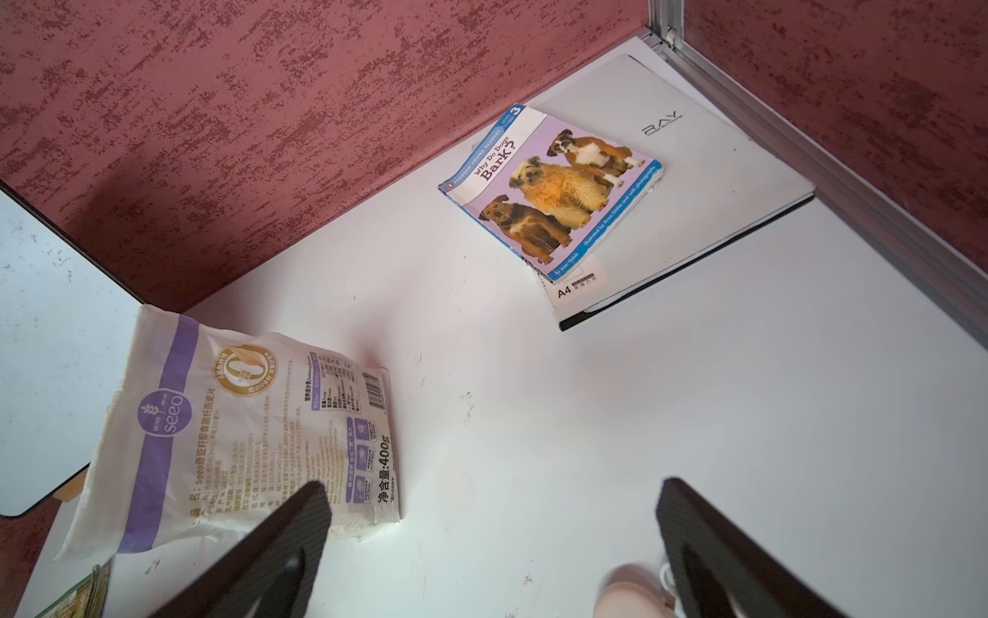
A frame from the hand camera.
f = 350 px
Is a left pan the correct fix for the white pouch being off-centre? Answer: Yes
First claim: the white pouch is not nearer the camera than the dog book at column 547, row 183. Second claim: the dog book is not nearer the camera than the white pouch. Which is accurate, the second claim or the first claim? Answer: The second claim
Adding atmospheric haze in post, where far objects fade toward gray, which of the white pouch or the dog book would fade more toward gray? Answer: The dog book
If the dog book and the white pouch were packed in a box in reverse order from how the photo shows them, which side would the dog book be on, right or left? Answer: Left
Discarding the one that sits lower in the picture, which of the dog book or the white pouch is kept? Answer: The dog book
